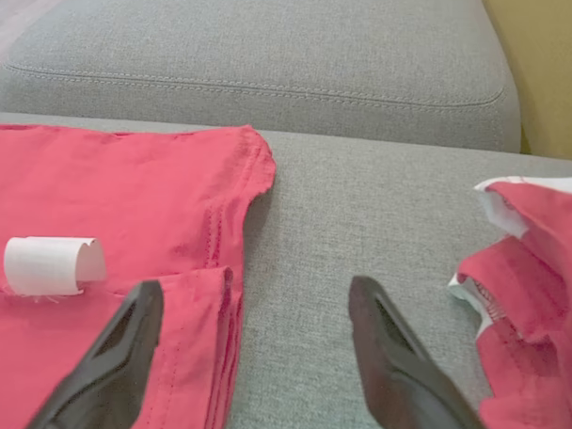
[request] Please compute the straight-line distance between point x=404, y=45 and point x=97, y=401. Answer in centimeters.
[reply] approx. 45.7 centimeters
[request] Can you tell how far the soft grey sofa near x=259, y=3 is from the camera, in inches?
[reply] approx. 20.1 inches
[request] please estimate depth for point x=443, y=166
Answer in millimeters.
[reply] approx. 289 millimeters
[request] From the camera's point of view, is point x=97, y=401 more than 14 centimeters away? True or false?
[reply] false
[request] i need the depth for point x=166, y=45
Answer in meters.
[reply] approx. 0.458 meters
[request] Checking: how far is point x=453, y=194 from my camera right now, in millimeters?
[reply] approx. 256 millimeters
